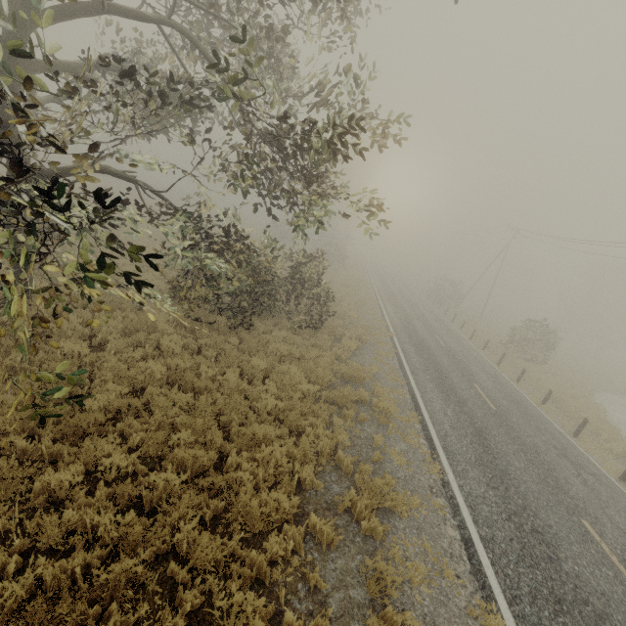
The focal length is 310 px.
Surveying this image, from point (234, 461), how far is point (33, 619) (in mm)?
3171

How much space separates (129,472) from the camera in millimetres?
5461

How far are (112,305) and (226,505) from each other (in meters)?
7.74

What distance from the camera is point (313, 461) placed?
6.64m

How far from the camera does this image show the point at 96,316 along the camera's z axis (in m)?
9.39

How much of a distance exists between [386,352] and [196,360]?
9.88 metres

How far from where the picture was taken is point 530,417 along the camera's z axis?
1388 cm

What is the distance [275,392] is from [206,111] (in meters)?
9.78

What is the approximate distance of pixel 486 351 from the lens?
2423cm

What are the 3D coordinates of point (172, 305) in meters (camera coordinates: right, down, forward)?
(-5.51, -0.29, 12.30)

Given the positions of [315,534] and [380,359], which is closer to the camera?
[315,534]

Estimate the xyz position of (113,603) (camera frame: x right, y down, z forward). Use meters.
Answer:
(-2.34, 3.42, 3.68)

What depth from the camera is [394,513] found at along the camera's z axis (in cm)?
657

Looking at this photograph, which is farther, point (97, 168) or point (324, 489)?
point (324, 489)

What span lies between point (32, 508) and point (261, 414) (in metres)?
4.60

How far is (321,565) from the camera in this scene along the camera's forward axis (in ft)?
16.7

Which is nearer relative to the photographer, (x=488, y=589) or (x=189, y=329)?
(x=488, y=589)

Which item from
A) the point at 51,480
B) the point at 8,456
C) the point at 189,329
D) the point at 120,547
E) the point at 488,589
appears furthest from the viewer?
the point at 189,329

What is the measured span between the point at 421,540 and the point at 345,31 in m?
9.93

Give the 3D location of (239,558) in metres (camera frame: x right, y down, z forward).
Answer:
(-1.16, 3.86, 4.91)

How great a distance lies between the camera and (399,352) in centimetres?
1617

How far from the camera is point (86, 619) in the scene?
3.64 meters

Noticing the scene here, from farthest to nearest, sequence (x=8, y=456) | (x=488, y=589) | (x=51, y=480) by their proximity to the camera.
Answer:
(x=488, y=589)
(x=8, y=456)
(x=51, y=480)
